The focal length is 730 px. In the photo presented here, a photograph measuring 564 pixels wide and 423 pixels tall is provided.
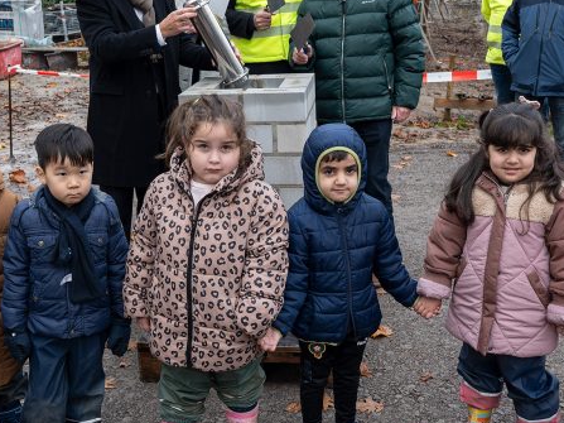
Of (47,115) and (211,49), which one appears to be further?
(47,115)

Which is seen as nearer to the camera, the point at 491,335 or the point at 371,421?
the point at 491,335

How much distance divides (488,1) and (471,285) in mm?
4557

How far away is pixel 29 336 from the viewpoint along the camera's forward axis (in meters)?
2.81

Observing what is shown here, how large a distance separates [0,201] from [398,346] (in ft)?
7.63

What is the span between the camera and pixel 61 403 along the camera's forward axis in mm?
2928

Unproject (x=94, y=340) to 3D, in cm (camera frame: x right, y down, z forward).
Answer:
(-77, 53, 294)

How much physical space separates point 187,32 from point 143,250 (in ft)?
3.88

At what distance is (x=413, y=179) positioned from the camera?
7117 millimetres

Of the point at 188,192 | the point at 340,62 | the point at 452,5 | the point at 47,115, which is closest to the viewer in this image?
the point at 188,192

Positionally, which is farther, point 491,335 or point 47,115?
point 47,115

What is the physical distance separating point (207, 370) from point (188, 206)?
626 millimetres

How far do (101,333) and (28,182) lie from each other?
4.34 m

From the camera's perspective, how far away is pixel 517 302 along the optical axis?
9.50ft

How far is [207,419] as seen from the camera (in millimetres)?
3442

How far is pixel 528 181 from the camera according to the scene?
289cm

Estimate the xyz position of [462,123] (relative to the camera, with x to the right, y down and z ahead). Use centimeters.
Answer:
(225, -111, 934)

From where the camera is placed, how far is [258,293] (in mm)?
2679

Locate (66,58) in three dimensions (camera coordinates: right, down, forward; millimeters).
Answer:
(-4051, -2869, 13271)

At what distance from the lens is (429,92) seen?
36.9ft

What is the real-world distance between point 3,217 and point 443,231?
69.2 inches

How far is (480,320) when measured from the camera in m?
2.96

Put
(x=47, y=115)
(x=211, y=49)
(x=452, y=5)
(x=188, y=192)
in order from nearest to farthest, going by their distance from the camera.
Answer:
(x=188, y=192) → (x=211, y=49) → (x=47, y=115) → (x=452, y=5)
